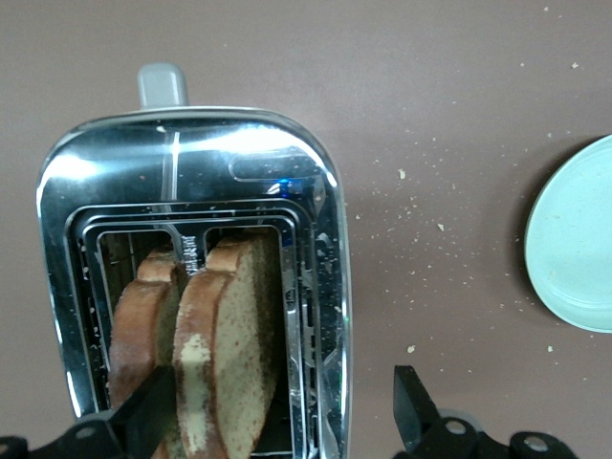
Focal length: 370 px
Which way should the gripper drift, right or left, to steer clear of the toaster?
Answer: right
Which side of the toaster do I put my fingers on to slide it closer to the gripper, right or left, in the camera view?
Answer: left
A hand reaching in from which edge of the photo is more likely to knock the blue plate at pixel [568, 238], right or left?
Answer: right
